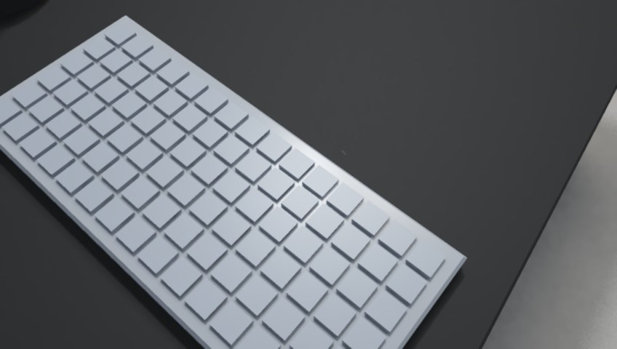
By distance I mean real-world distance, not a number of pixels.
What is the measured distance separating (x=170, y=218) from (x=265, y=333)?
0.086m

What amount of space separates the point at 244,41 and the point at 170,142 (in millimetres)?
115

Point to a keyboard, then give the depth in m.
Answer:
(219, 203), 0.284 m

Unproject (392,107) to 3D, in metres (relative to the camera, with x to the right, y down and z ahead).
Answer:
(0.060, -0.048, 0.345)

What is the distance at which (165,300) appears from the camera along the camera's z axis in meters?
0.257

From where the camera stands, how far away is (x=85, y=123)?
0.316 meters

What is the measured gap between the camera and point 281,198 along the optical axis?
290 millimetres

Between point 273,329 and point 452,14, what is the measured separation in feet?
0.954

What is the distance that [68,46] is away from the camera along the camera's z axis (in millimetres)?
370

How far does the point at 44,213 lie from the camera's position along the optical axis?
0.977ft

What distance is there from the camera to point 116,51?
345mm

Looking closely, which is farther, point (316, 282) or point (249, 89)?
point (249, 89)

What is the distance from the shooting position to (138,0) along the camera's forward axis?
39.8 cm

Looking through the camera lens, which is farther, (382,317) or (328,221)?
(328,221)

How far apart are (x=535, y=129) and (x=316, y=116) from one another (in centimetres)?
15.2

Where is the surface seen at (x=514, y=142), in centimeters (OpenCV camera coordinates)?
(14.1, -2.2, 33.1)

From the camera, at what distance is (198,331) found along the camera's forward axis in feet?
0.819

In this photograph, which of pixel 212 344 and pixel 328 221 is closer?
pixel 212 344
